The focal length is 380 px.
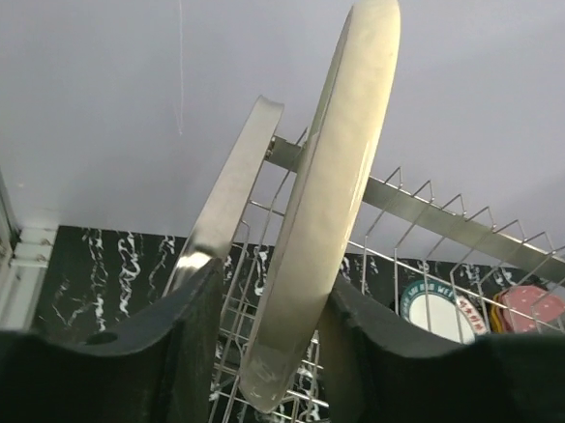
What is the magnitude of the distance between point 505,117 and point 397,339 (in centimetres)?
58.3

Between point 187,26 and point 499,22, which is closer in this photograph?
point 187,26

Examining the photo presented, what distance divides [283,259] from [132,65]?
383 mm

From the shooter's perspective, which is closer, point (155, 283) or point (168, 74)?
point (168, 74)

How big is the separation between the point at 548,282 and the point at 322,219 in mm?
1096

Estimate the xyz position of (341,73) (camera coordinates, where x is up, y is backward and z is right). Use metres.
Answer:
(0.042, -0.115, 0.018)

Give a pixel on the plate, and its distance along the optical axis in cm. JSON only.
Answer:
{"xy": [337, 180], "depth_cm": 10.8}

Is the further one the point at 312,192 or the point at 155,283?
the point at 155,283

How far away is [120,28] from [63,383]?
1.381ft

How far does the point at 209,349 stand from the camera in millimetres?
109

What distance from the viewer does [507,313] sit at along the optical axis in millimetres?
758

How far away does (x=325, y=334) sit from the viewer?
0.379ft

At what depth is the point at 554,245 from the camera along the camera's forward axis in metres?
0.89

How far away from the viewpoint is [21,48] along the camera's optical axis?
38.1cm

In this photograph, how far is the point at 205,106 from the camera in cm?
46.6

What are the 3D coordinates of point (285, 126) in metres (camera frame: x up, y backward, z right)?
(0.114, -0.507, 0.004)

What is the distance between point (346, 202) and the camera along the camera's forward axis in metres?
0.11

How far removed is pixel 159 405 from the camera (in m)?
0.06
